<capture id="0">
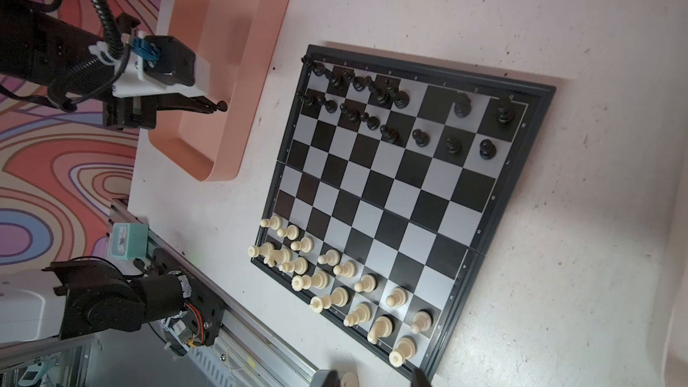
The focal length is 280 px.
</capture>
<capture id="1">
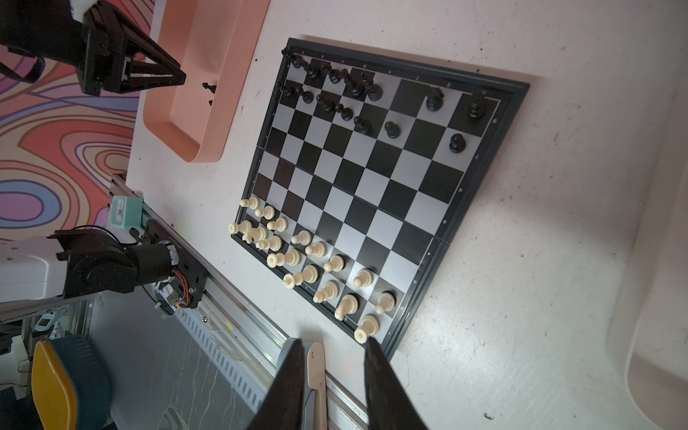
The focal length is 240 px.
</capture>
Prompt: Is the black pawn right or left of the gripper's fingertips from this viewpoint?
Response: Right.

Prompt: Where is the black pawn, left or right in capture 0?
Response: Right.

